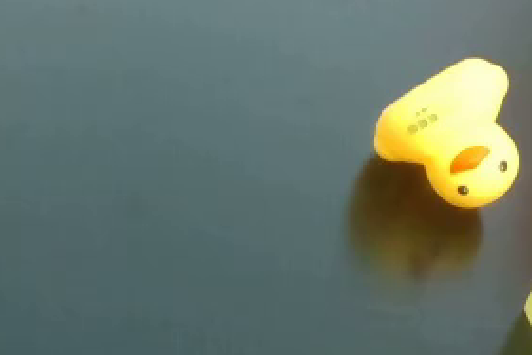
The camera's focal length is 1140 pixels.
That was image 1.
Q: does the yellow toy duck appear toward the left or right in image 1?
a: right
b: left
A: a
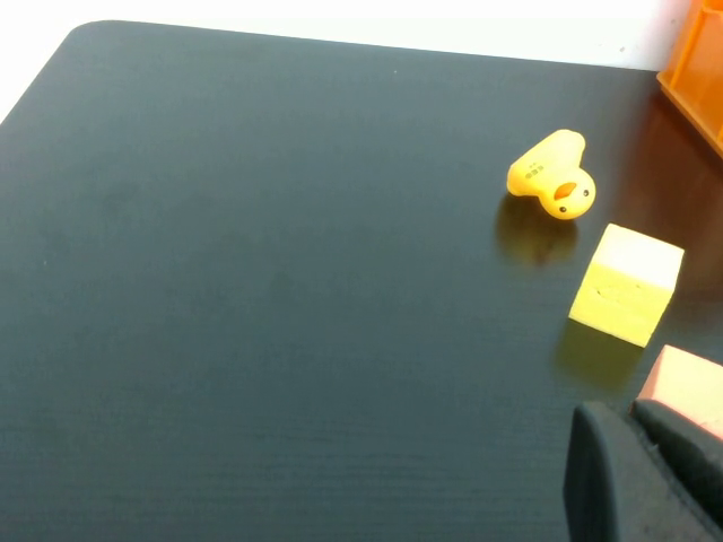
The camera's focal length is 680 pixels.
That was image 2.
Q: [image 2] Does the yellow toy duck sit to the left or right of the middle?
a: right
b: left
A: a
